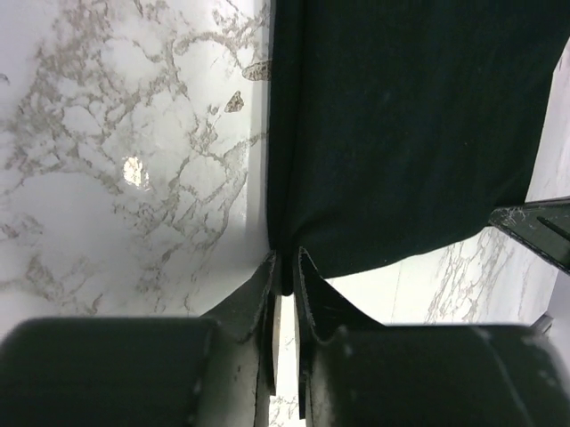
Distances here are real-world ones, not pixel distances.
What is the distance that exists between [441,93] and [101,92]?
0.594 ft

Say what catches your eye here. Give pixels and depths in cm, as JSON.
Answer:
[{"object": "black t-shirt", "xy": [410, 124], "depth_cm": 19.3}]

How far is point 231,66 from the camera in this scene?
0.393ft

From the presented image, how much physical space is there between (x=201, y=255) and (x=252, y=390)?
0.08 metres

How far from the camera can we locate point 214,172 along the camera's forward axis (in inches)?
4.93

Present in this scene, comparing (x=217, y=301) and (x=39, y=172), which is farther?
(x=217, y=301)

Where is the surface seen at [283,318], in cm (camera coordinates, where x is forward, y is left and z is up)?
(16.8, 0.3, -5.0)

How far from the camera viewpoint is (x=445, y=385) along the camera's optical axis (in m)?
0.03

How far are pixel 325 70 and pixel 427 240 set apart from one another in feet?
0.47

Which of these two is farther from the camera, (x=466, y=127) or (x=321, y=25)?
(x=466, y=127)

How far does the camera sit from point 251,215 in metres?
0.14

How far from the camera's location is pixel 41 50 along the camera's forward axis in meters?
0.09

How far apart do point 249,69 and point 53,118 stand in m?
0.06

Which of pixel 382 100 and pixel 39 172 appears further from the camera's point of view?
pixel 382 100

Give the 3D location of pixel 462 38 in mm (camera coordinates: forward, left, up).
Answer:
(203, -101, 104)

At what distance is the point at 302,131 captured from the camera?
0.482 feet

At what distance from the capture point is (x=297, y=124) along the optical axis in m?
0.15

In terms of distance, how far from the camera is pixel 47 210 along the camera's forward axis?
0.10 meters
